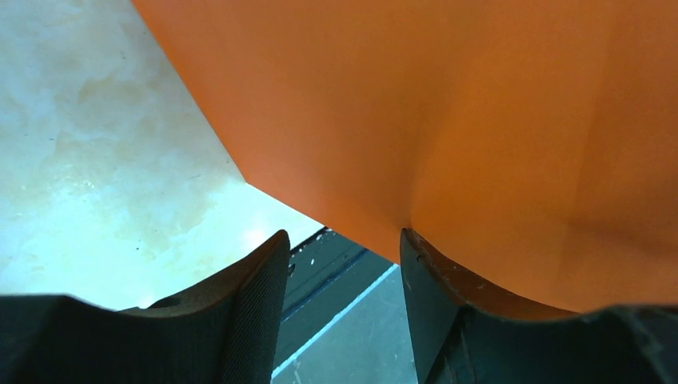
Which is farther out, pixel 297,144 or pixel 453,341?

Pixel 297,144.

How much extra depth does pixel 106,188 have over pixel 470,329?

About 0.136 m.

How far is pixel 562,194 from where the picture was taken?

About 0.089 m.

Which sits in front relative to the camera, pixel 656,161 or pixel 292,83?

Pixel 656,161.

